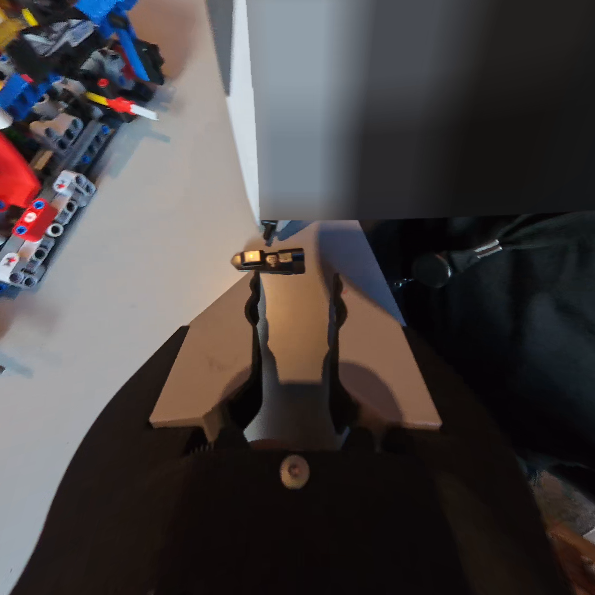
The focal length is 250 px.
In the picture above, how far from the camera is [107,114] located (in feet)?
0.545

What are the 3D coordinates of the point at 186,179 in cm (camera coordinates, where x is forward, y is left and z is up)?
(16.9, 7.5, 8.0)

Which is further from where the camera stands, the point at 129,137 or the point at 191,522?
the point at 129,137

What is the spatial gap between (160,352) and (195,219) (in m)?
0.109

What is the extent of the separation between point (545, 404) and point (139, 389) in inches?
9.56

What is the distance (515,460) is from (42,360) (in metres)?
0.207

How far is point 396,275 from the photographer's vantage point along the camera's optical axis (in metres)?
0.234

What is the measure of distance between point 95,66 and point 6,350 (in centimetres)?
17.5

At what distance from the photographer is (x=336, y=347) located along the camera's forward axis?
0.281 feet

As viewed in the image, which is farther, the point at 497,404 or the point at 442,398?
the point at 497,404

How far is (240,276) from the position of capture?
0.520 feet

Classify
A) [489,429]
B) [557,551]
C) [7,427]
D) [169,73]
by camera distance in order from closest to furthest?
[489,429], [7,427], [169,73], [557,551]

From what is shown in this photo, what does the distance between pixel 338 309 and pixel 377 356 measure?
3.1 cm

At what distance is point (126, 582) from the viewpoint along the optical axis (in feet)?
0.123

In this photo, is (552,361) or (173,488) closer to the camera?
(173,488)

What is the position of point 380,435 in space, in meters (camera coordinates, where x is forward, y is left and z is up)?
(0.064, -0.021, -0.036)

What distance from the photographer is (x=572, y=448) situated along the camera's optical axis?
182 millimetres

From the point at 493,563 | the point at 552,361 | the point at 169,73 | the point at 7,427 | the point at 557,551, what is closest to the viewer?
the point at 493,563

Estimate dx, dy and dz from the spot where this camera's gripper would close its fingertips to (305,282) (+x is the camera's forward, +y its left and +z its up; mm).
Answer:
(9, -6, -5)

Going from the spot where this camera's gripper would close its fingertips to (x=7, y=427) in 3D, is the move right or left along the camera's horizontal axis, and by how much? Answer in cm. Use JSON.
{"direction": "left", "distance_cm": 15.1}

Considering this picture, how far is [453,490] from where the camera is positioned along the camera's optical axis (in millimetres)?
48

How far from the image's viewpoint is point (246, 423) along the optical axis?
7.6cm

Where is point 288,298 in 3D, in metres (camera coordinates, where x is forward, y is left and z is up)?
(0.158, 0.006, -0.001)

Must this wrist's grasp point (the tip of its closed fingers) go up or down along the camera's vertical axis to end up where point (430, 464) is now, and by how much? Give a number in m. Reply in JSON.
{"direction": "down", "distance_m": 0.051}

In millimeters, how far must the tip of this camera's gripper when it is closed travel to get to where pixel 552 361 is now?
167

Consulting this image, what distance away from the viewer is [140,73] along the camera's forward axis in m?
0.166

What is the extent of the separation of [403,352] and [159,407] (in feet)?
0.242
